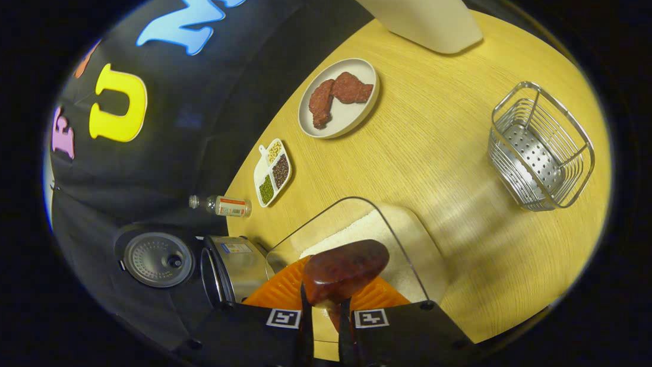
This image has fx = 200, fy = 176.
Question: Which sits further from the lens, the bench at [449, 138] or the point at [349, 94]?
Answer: The point at [349, 94] is further away.

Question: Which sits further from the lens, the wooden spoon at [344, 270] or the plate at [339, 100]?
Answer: The plate is further away.

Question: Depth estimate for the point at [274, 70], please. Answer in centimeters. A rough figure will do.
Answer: That's 48 cm.

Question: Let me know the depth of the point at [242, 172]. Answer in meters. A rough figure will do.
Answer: It's about 0.67 m away.

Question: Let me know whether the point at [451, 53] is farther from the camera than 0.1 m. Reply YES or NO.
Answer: YES

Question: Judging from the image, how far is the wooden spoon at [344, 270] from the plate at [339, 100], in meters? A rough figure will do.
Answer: Somewhere around 0.35 m.

